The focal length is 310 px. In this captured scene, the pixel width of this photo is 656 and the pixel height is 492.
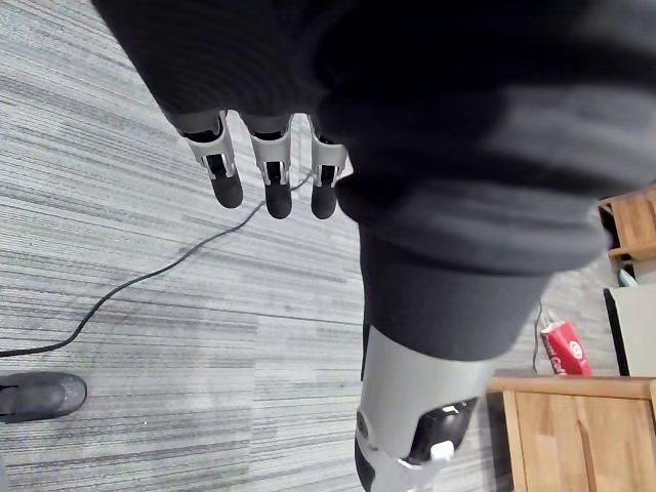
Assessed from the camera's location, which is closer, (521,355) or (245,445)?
(245,445)

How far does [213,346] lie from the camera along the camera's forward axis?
2.053 ft

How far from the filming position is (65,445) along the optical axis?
1.584ft

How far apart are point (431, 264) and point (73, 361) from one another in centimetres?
66.1

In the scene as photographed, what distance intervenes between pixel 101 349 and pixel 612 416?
1.242 meters

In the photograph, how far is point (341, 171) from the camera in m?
0.159

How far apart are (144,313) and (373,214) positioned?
2.102 ft

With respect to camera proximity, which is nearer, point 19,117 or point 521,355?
point 19,117

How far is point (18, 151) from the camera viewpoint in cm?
53.2

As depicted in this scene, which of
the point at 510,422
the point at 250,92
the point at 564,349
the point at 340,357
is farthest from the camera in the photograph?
the point at 564,349

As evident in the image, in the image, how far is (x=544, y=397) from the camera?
1014 millimetres

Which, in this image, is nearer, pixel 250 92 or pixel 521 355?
pixel 250 92

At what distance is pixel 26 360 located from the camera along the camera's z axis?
18.94 inches

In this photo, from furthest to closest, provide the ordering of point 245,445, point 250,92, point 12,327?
point 245,445, point 12,327, point 250,92

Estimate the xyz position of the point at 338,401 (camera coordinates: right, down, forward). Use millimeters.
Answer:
(7, 353, 749)

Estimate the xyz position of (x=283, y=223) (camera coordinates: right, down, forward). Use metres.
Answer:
(-0.132, -0.079, 0.773)

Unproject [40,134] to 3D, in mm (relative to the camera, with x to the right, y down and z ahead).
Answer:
(-533, -218, 555)

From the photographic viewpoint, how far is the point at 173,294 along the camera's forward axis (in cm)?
60.7

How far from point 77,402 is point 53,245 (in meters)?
0.265

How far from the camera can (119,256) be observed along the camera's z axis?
0.575 m

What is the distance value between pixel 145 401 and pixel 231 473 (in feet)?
0.707

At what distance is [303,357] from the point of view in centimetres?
72.4
